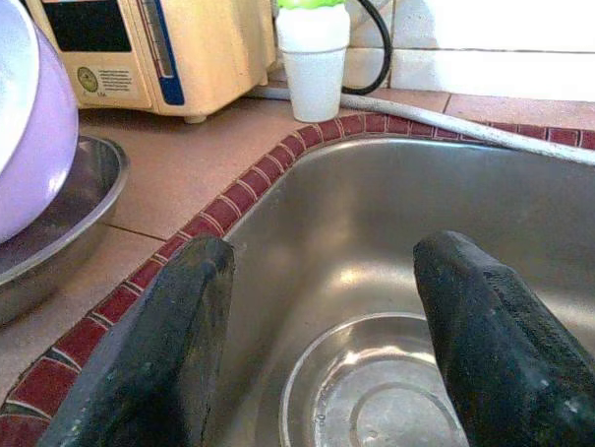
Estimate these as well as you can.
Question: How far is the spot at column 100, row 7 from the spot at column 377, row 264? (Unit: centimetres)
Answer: 27.0 cm

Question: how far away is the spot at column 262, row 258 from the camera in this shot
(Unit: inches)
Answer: 10.0 in

